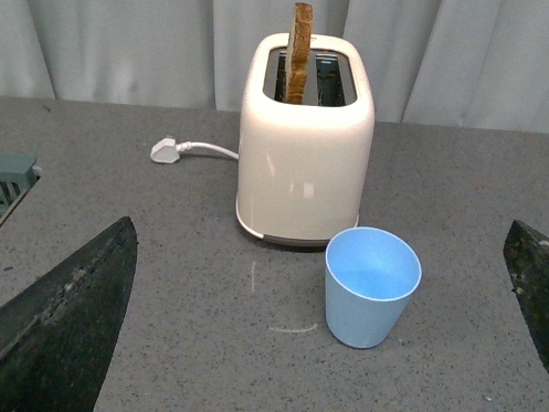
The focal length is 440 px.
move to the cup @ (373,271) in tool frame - 0.081 metres right, then 0.234 metres down, then 0.222 metres forward.
